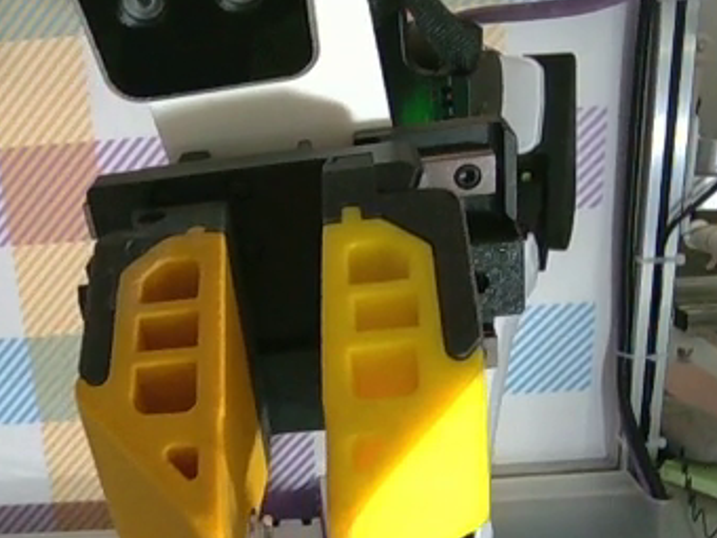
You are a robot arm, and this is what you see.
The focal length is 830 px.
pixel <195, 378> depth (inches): 5
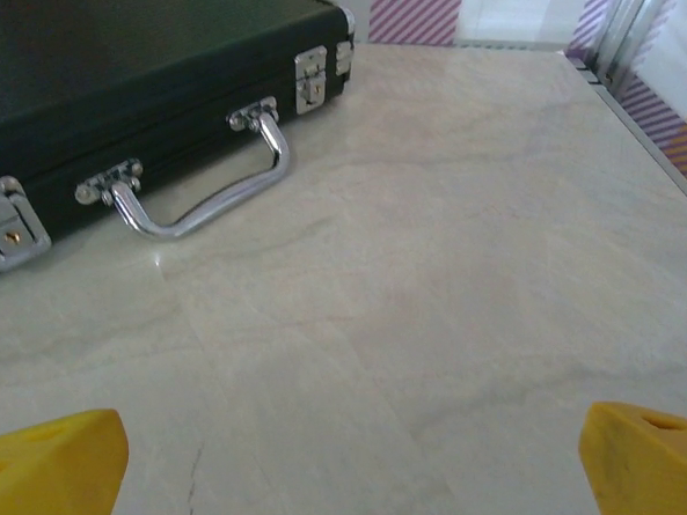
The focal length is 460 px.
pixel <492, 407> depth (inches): 8
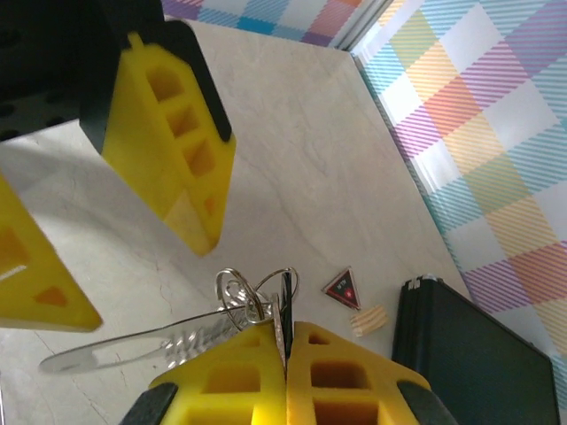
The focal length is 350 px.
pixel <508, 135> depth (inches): 24
